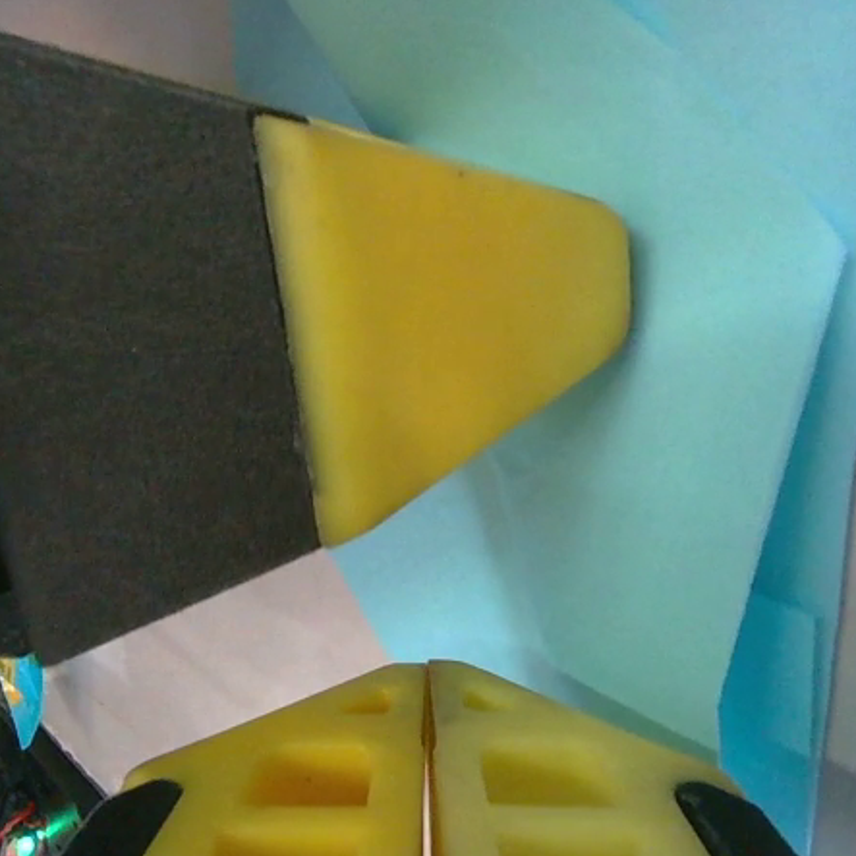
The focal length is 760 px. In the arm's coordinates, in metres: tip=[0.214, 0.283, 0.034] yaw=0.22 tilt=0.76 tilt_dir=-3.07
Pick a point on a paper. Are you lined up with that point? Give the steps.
Paper: pixel (596, 545)
Going straight down, the gripper lands at: (538, 621)
Offset right in the image ~ 0.008 m
Offset up in the image ~ 0.016 m
Image right, in the arm's axes = (cos(yaw), sin(yaw)) = (cos(0.22), sin(0.22)) = (0.976, 0.218)
Image up, in the arm's axes = (-sin(yaw), cos(yaw)) = (-0.218, 0.976)
Move = offset right * image right + offset up * image up = 0.008 * (0.976, 0.218) + 0.016 * (-0.218, 0.976) = (0.004, 0.017) m
New position = tip + move = (0.214, 0.283) + (0.004, 0.017) = (0.218, 0.300) m
Distance to move = sqrt(0.004**2 + 0.017**2) = 0.017 m
Lined up (within 0.02 m)? 0.017 < 0.02, so yes
